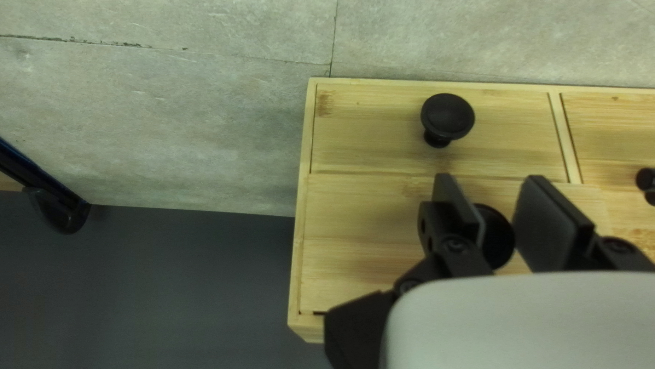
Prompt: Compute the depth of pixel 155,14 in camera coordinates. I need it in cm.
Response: 22.4 cm

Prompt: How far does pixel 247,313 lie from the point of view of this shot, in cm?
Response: 50.6 cm

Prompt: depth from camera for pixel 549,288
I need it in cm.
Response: 7.8 cm

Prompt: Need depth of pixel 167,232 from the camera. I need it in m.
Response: 0.534 m

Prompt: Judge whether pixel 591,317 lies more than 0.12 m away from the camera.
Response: No

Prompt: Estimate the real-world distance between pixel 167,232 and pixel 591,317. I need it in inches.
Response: 21.3 in

